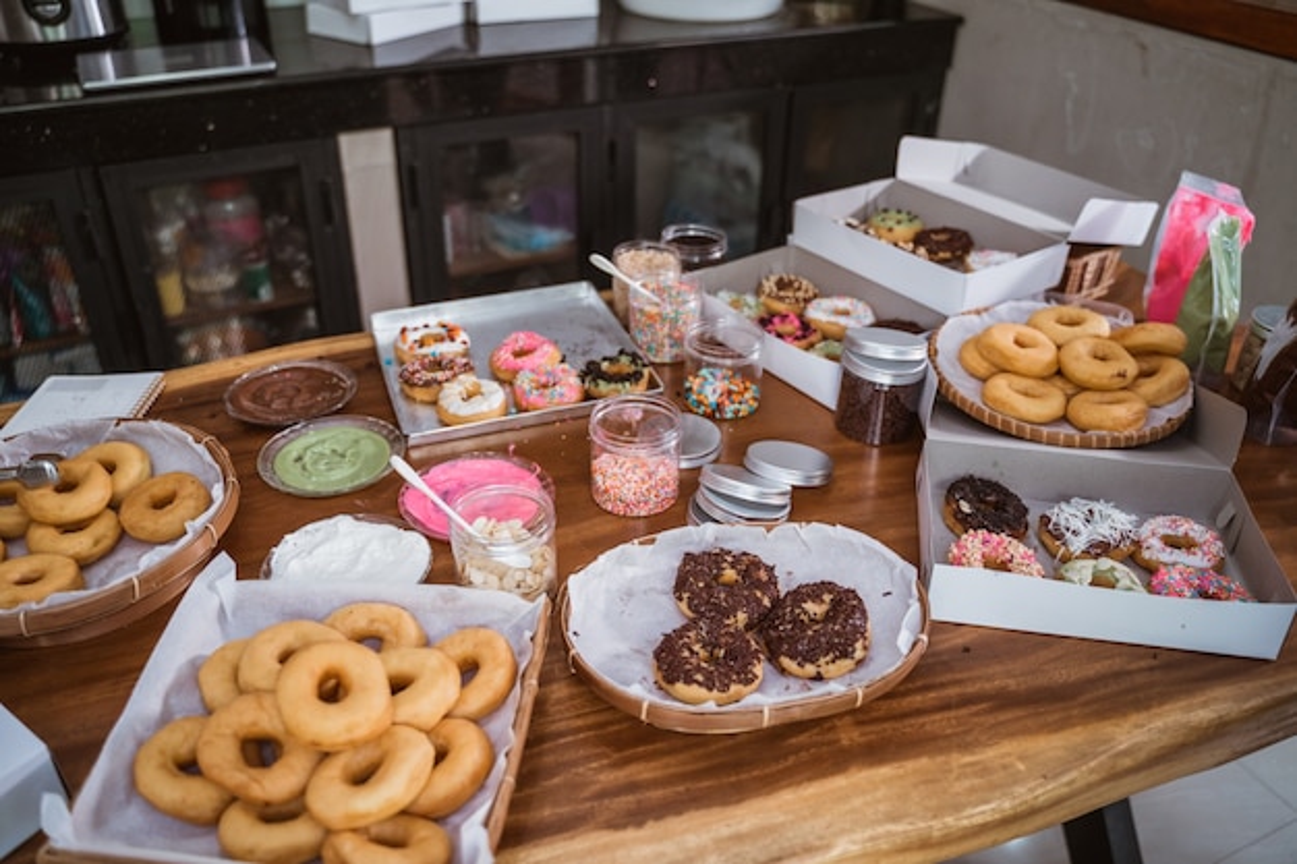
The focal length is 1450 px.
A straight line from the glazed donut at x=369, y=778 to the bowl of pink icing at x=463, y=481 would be 0.4m long.
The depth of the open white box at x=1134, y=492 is 1.3m.
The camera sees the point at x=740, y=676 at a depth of 1.0m.
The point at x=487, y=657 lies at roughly 1.0m from the camera.
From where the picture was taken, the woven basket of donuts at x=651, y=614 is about 1.1m away.
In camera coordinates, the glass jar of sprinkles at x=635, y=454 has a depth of 1.2m.
